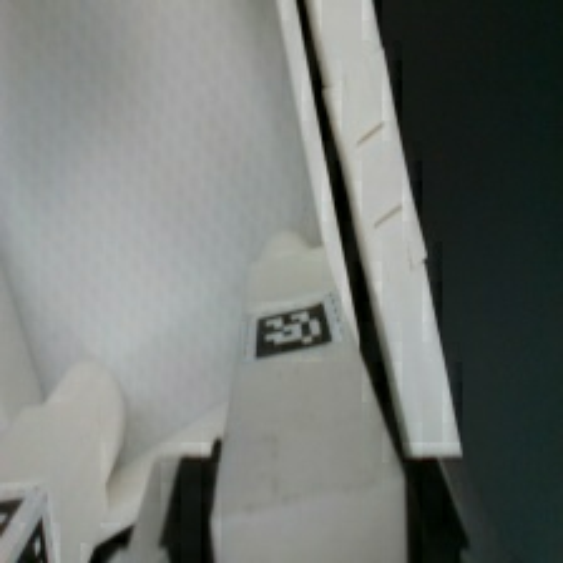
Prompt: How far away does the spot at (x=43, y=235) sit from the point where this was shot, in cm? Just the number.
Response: 18.0

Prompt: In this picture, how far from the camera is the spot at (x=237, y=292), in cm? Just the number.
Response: 18.5

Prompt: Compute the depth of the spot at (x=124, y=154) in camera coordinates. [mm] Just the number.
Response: 176

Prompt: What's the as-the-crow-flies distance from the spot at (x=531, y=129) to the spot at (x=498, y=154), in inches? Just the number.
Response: 0.6

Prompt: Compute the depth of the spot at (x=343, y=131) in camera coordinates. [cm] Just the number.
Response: 15.2

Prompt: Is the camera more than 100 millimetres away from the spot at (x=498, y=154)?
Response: yep

